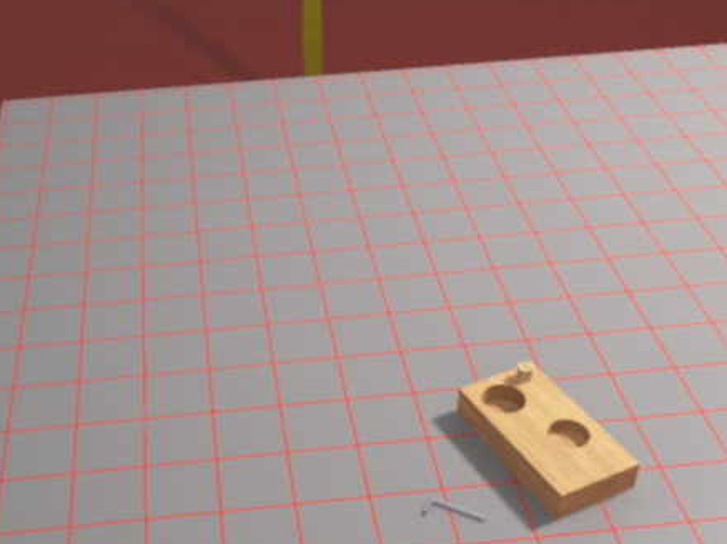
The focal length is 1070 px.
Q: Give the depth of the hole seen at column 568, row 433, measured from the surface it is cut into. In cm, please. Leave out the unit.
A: 1
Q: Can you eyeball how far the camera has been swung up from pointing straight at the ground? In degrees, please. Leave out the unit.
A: 55
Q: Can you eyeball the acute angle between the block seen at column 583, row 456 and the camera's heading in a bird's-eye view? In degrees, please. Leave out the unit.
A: 30
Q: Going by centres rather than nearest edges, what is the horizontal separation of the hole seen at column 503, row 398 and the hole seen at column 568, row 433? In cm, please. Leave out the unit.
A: 6
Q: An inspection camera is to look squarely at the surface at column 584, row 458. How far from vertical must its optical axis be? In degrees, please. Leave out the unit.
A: 0
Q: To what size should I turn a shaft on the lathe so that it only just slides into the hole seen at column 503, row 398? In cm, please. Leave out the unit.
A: 3
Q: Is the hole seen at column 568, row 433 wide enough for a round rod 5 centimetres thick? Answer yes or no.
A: no
